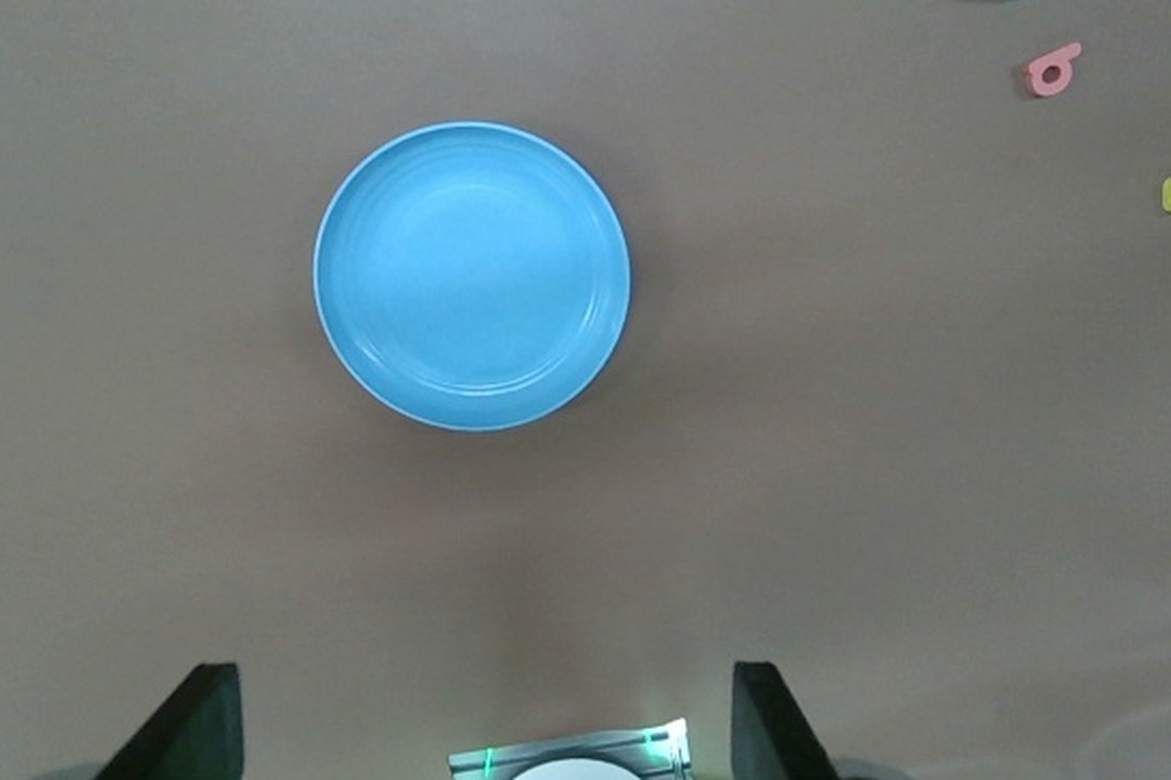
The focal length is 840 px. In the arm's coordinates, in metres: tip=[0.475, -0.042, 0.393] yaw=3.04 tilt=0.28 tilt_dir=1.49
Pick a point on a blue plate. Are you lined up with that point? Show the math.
Blue plate: at (471, 250)
Spot straight below the gripper: (519, 243)
Gap right in the image ≈ -0.031 m
Gap up in the image ≈ -0.003 m
Image right, in the arm's axes = (cos(yaw), sin(yaw)) = (cos(3.04), sin(3.04)) = (-0.995, 0.101)
Image up, in the arm's axes = (-sin(yaw), cos(yaw)) = (-0.101, -0.995)
Move = gap right · image right + gap up · image up = -0.031 · (-0.995, 0.101) + (-0.003) · (-0.101, -0.995) = (0.031, 0.000) m
Target = tip + move = (0.475, -0.042) + (0.031, 0.000) = (0.506, -0.042) m
Distance to move = √(0.031² + 0.000²) = 0.031 m
Lined up (within 0.02 m)? 0.031 ≥ 0.02, so no
